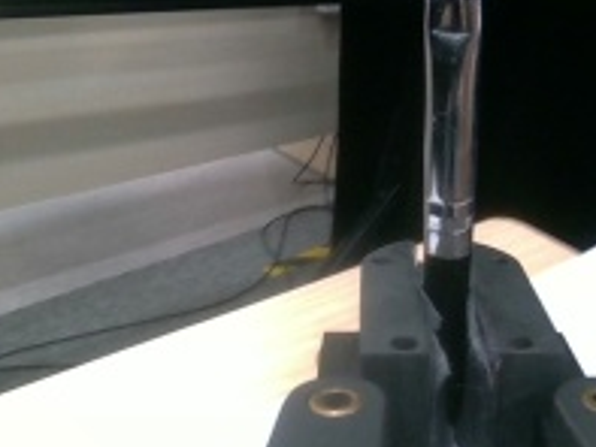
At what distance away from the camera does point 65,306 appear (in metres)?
1.56

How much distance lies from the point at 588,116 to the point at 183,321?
96.6 cm

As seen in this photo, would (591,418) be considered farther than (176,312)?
No

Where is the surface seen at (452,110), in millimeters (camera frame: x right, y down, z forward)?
(19, -14, 81)

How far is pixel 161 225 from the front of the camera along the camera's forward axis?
179.9 centimetres

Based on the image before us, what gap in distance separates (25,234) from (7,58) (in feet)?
1.71

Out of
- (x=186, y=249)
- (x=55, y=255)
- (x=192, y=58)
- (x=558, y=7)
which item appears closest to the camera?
(x=558, y=7)

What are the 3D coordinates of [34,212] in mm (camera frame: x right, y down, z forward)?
(-636, -23, 1688)

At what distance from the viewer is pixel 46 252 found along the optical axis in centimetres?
163.8

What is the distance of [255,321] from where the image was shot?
430mm

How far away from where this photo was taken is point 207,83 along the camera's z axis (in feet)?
4.96

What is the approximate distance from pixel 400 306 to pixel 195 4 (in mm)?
968

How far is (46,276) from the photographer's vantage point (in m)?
1.61

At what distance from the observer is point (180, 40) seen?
4.684ft

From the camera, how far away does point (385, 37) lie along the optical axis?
124.4cm

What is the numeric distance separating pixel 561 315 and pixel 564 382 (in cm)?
37.4

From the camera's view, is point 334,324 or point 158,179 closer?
point 334,324

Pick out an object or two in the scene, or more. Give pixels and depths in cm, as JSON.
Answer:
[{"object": "thin flat brush", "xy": [455, 122], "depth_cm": 8.1}]
